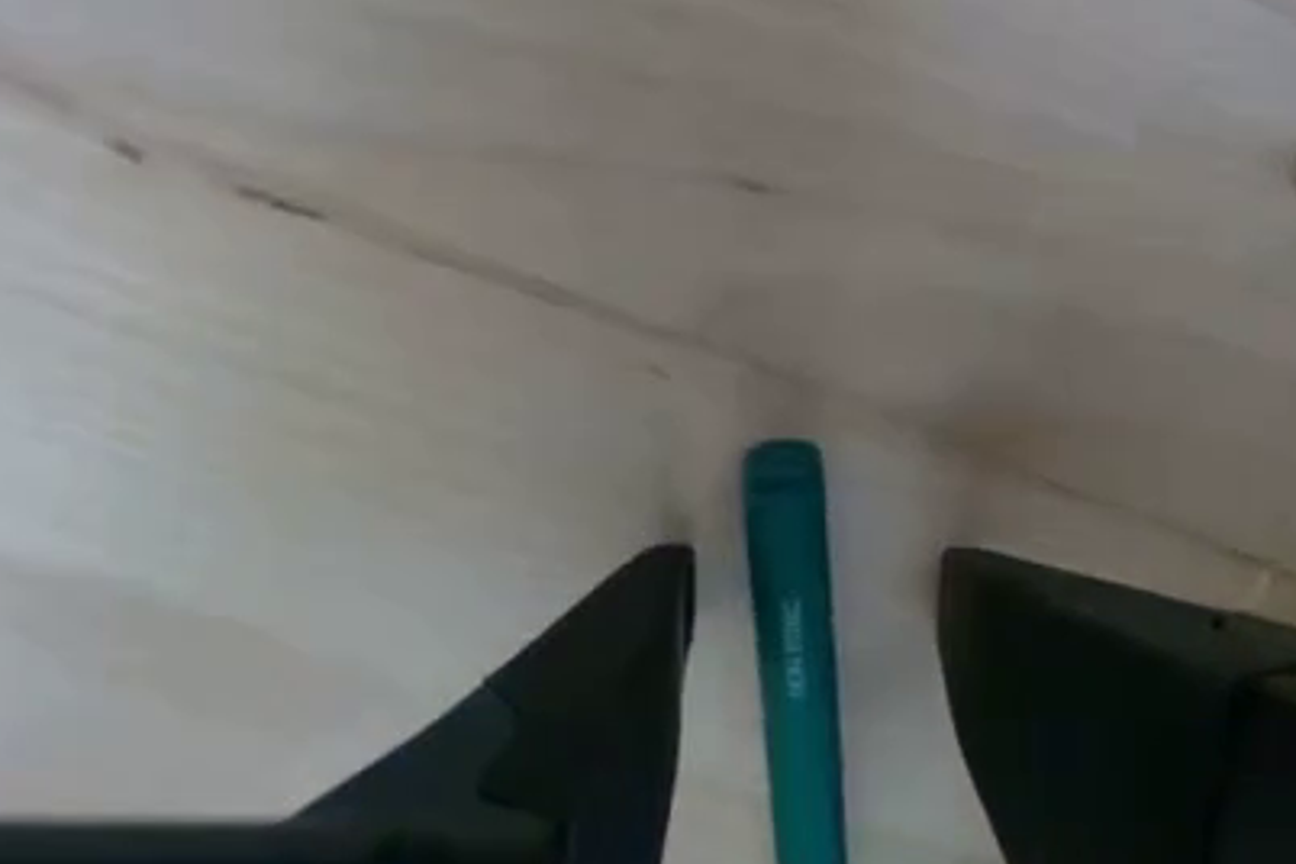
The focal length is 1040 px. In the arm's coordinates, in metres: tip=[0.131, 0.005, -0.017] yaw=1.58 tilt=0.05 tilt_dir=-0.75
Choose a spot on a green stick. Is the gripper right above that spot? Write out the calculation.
Green stick: at (791, 714)
Going straight down, the gripper lands at: (828, 595)
Offset right in the picture ≈ -0.004 m
Offset up in the picture ≈ -0.012 m
Picture right, in the arm's axes = (cos(yaw), sin(yaw)) = (cos(1.58), sin(1.58)) = (-0.009, 1.000)
Picture up, in the arm's axes = (-sin(yaw), cos(yaw)) = (-1.000, -0.009)
Move = offset right × picture right + offset up × picture up = -0.004 × (-0.009, 1.000) + (-0.012) × (-1.000, -0.009) = (0.012, -0.004) m
New position = tip + move = (0.131, 0.005) + (0.012, -0.004) = (0.143, 0.001) m
Length of the move = √(0.012² + (-0.004)²) = 0.013 m
Lined up (within 0.02 m)? 0.013 < 0.02, so yes
